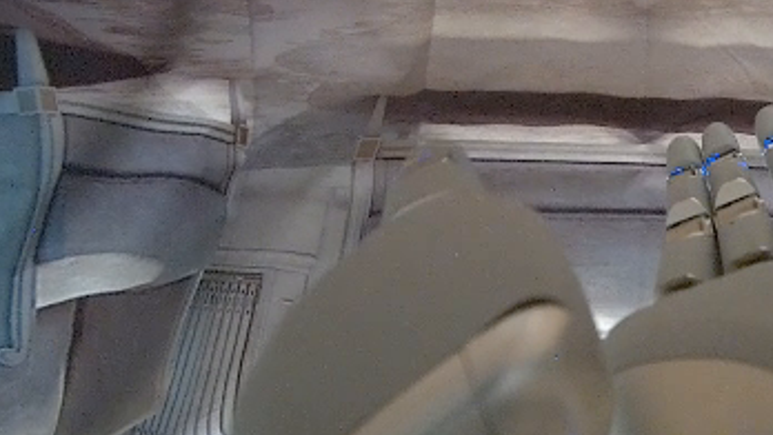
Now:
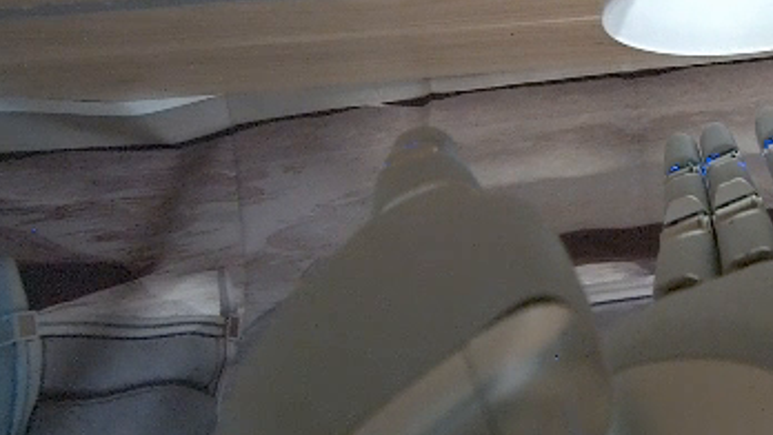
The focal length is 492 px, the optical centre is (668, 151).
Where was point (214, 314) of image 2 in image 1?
[225, 121]
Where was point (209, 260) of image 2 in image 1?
[220, 69]
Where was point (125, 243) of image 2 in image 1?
[137, 39]
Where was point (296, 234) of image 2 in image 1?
[305, 56]
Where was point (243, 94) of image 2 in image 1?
out of view
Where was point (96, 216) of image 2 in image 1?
[111, 7]
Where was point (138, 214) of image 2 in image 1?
[152, 13]
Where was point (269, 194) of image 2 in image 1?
[280, 13]
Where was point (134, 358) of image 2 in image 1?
[150, 149]
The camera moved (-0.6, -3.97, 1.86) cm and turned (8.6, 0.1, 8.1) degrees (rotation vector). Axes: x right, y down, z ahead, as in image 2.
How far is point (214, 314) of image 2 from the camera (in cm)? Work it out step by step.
Same point in image 1: (225, 121)
Lens distortion: small, but non-square pixels can throw off triangulation
Depth by eye ~ 54.6 cm
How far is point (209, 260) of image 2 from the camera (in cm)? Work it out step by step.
Same point in image 1: (220, 69)
Lens distortion: small, but non-square pixels can throw off triangulation
Depth by eye ~ 54.4 cm
